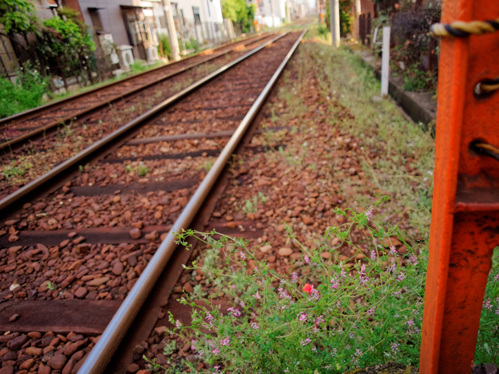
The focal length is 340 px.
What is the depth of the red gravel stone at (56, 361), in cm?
189.3
